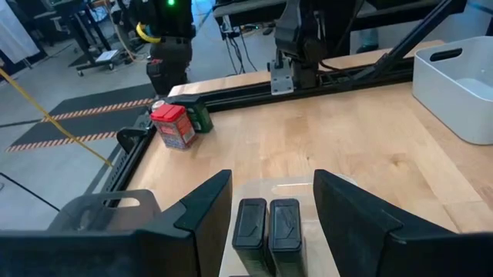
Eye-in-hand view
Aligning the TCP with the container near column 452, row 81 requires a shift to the right.
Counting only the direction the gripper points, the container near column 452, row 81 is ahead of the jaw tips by 11.1 inches.
